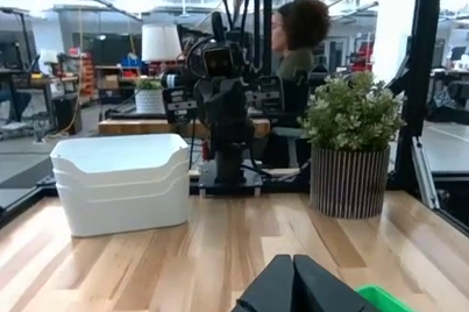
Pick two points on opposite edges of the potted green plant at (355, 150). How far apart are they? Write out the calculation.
Real size ≈ 23.6 cm
Edge pixels: (346, 77), (364, 217)
Size in the image = √((364 - 346)² + (217 - 77)²) = 141 px
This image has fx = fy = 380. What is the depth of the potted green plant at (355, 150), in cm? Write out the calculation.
Distance from the camera = focal length · real size / size in the image = 380 · 23.6 / 141 = 63.6 cm
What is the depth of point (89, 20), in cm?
438.4
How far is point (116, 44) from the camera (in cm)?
448.1
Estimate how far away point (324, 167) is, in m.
0.637
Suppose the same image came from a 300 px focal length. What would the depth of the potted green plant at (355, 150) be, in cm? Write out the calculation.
Distance from the camera = focal length · real size / size in the image = 300 · 23.6 / 141 = 50.2 cm
